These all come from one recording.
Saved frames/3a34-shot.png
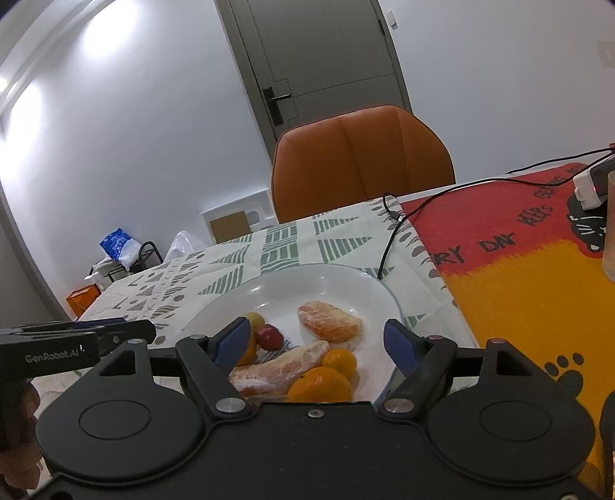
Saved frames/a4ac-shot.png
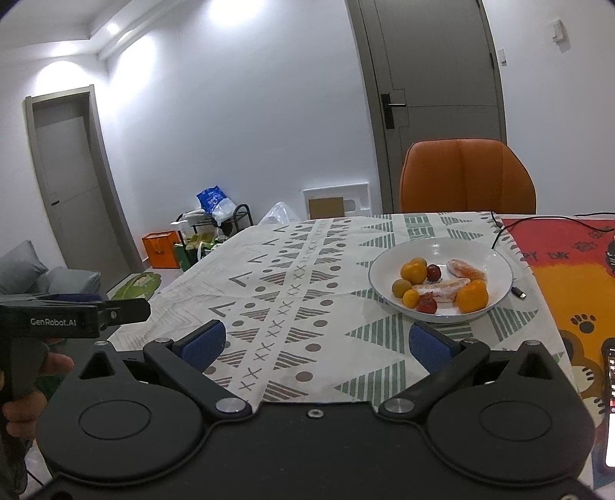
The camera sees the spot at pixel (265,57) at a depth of one thousand five hundred ninety-one millimetres.
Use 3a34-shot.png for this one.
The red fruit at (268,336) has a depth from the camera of two hundred thirty-five millimetres.
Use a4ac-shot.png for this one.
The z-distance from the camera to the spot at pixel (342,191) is one thousand eight hundred sixty-six millimetres.
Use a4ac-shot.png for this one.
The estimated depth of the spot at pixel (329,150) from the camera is one thousand seven hundred ninety-five millimetres.
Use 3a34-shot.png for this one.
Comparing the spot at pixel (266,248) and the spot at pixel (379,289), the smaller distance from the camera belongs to the spot at pixel (379,289).
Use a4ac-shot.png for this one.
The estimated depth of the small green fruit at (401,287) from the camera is three hundred seventy-one millimetres.
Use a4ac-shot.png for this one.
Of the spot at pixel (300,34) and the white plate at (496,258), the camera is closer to the white plate at (496,258).
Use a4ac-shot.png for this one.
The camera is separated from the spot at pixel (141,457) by thirty-five millimetres.
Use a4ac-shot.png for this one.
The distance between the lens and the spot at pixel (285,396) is two hundred sixty-nine millimetres.
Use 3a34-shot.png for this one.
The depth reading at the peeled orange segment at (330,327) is two hundred twenty-five millimetres.
